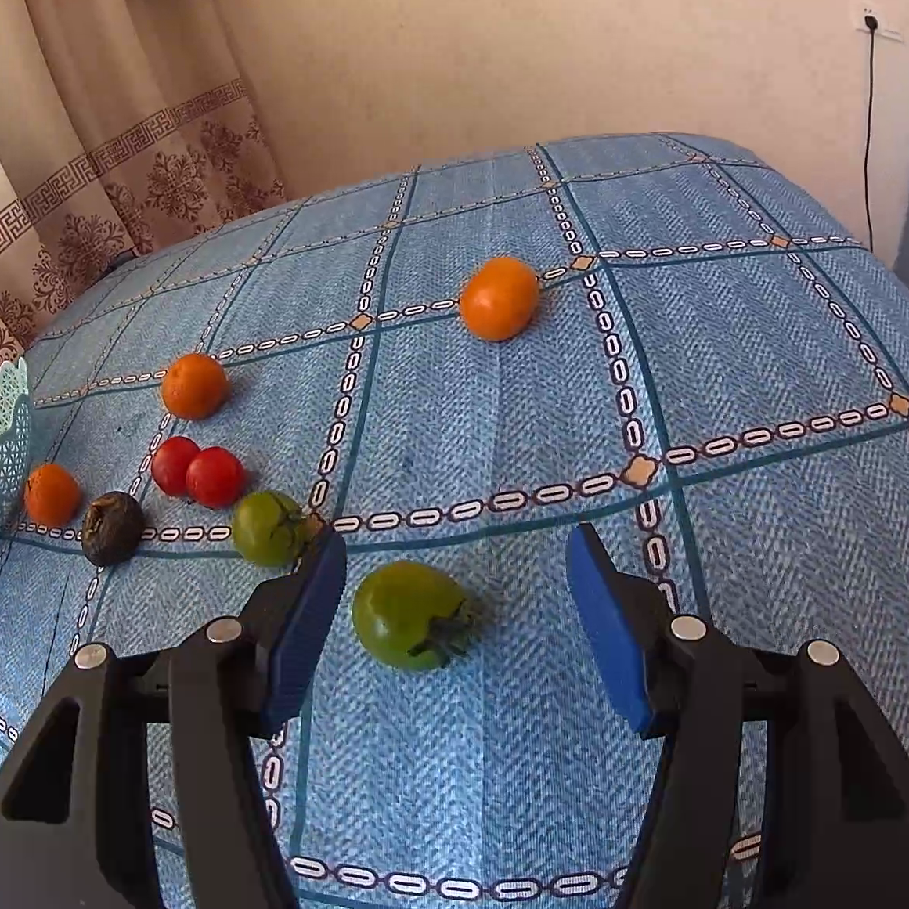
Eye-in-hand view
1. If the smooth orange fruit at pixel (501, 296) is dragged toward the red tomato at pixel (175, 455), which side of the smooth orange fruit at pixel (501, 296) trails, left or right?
right
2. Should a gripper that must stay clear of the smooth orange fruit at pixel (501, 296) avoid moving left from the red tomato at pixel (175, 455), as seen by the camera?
no
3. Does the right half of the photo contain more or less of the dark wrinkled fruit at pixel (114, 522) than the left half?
less
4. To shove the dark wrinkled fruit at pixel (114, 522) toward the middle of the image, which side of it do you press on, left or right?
left
